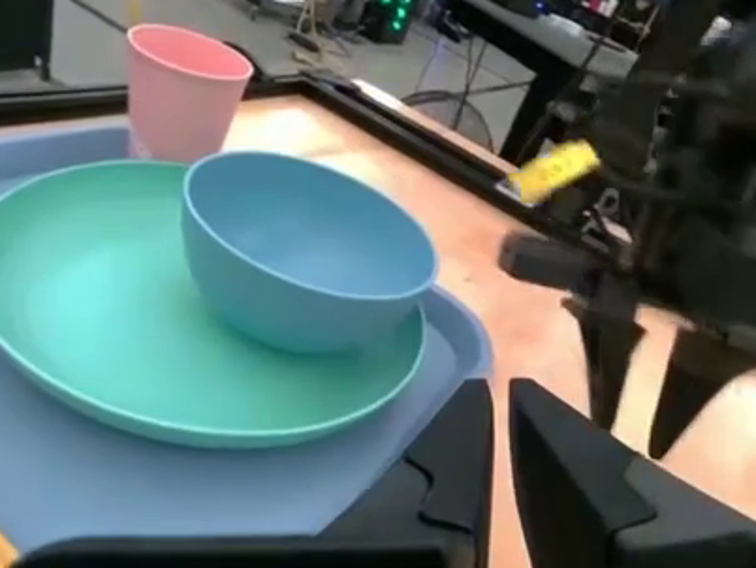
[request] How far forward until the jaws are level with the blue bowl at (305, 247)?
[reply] 29.3 cm
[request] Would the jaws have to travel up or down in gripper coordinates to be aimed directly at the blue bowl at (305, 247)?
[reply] down
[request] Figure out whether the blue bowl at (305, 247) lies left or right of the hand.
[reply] left
